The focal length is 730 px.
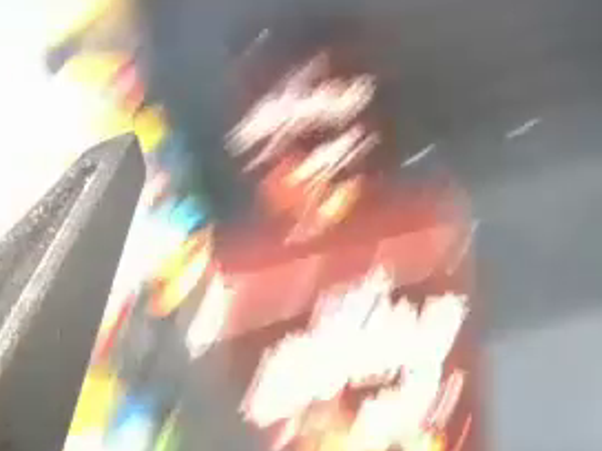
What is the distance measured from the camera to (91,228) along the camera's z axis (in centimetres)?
9.9

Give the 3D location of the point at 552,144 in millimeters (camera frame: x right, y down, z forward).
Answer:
(187, -60, 520)

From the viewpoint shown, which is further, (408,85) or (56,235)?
(408,85)

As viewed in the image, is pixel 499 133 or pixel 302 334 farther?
pixel 499 133

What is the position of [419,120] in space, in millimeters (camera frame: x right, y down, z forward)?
(84, -74, 501)

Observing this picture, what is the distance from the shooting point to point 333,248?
234mm

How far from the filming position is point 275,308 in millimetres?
243

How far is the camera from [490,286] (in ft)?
1.447

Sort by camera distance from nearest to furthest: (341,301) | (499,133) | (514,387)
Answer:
(341,301), (514,387), (499,133)

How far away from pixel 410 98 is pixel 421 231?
0.916ft

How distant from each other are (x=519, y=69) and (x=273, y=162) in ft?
0.607

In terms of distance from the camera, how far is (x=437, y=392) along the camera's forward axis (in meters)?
0.270

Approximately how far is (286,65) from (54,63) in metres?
0.123

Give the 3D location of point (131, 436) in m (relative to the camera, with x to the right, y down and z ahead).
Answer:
(-0.061, 0.076, 0.270)

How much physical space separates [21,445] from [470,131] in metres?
0.463

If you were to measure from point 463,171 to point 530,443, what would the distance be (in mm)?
232

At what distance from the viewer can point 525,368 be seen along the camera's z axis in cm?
38.3

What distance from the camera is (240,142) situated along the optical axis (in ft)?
1.495

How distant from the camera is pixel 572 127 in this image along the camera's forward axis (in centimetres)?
51.4

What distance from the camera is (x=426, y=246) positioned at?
0.232 meters

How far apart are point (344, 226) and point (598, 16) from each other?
12.97 inches

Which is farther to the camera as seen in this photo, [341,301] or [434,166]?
[434,166]

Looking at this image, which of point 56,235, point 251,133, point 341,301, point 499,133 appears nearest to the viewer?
point 56,235
